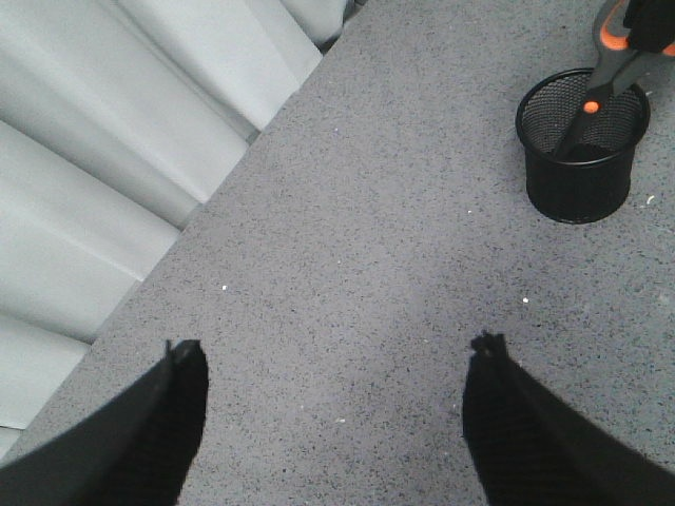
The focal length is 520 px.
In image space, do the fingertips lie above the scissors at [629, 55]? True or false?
False.
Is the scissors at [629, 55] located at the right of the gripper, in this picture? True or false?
True.
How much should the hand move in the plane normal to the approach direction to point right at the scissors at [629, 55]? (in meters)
You'd move 0.192 m right and 0.060 m up.
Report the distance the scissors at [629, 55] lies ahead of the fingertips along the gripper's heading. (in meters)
It's 0.258 m.
